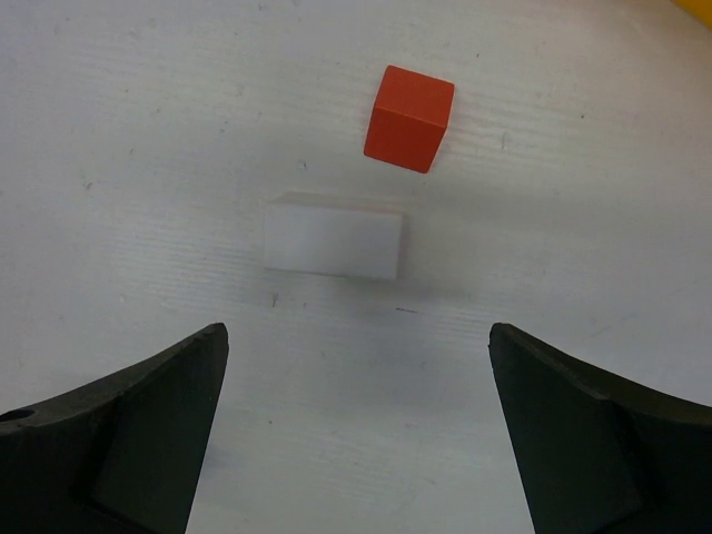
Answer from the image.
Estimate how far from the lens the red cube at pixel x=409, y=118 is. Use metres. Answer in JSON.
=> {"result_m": 0.169}
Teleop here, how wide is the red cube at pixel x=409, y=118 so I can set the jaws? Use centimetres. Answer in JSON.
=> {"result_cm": 2.9}
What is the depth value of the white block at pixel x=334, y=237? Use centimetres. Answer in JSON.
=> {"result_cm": 19.0}
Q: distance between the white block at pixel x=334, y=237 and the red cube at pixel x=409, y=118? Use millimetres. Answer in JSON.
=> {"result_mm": 58}
